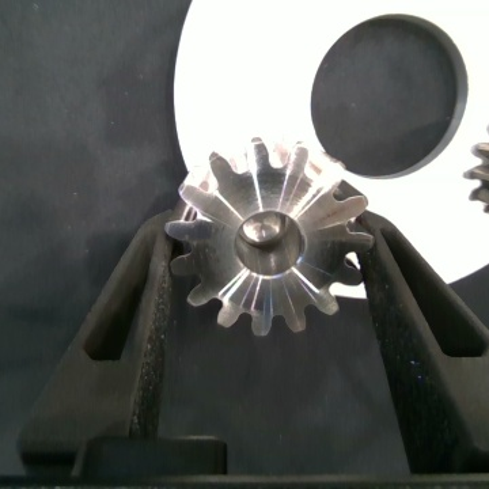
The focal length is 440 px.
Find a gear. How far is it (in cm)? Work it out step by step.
Pixel: (264, 223)
Edge pixels: (241, 314), (300, 144)
Size in the image = sqrt((300 - 241)**2 + (314 - 144)**2) = 180 px
Actual size ~ 4.3 cm
Depth = focal length * actual size / size in the image = 440 * 4.3 / 180 = 10.5 cm
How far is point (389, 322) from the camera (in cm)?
9.4
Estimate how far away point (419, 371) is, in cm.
7.9
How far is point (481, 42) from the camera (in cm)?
13.4
